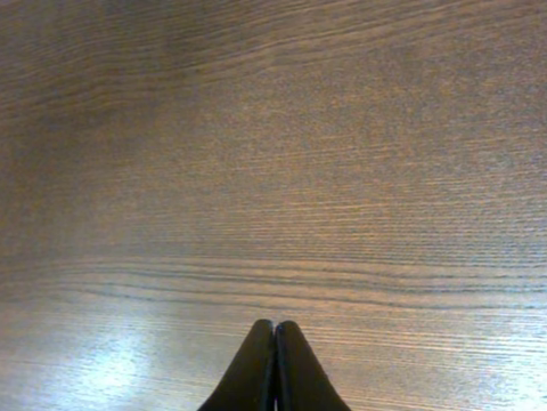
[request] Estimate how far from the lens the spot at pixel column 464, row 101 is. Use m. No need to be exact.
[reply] I'd say 0.22 metres.
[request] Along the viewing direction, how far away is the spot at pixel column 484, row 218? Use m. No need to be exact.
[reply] Around 0.22 metres.
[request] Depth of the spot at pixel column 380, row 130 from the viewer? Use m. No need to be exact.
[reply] It's about 0.24 metres away.
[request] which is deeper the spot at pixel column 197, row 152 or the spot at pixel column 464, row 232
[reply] The spot at pixel column 197, row 152 lies farther out.
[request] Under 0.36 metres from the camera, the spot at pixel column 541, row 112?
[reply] yes
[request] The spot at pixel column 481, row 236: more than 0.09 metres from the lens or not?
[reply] yes
